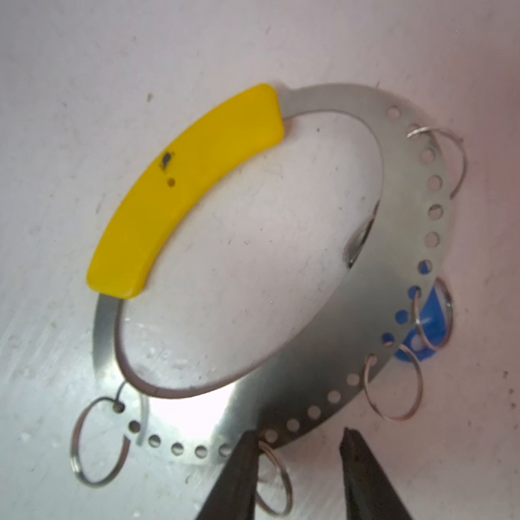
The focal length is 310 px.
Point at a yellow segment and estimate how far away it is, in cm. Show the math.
Pixel: (242, 126)
Edges: (90, 287), (274, 90)
Size in pixels = sqrt((274 - 90)^2 + (287 - 90)^2) = 270 px
Real size: about 8.4 cm
Distance from the camera = focal length * real size / size in pixels = 310 * 8.4 / 270 = 9.6 cm
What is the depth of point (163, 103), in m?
0.101
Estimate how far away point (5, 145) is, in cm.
10.0
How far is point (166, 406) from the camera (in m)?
0.105
